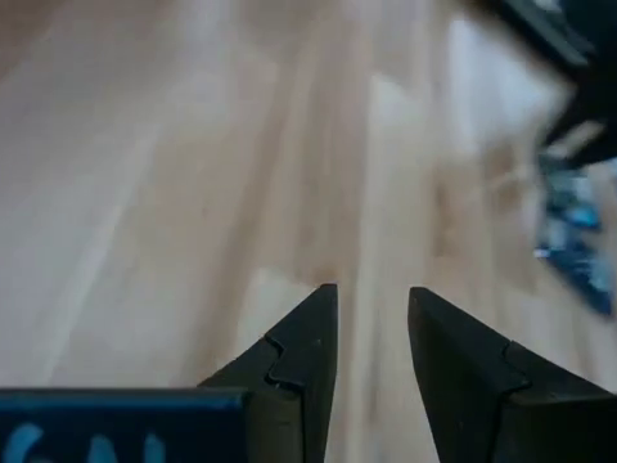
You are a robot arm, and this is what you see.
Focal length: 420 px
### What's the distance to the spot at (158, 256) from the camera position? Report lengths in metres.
0.13

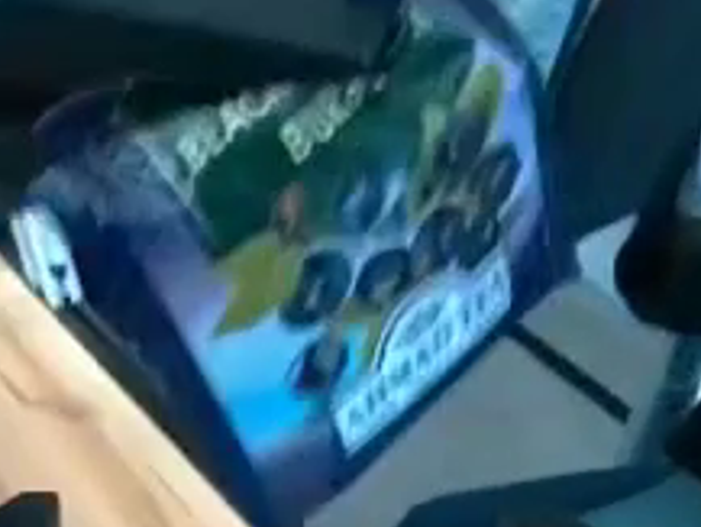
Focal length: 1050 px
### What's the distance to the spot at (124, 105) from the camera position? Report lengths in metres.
0.12

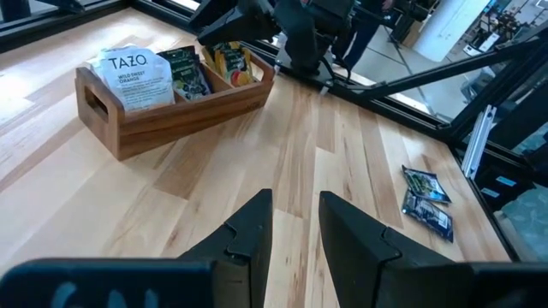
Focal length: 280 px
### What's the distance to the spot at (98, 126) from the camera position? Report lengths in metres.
0.28

